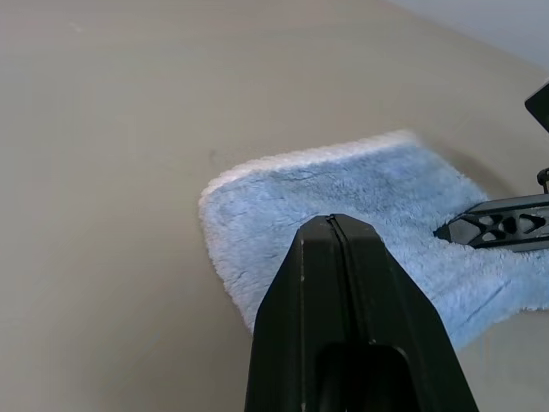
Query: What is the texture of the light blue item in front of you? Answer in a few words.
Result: Soft and fuzzy
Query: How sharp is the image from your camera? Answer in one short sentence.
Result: The image is somewhat soft and grainy rather than crisp.
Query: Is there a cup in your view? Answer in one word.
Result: No
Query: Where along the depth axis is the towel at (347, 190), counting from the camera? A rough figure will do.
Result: The towel at (347, 190) lies at roughly 8 inches from the camera.
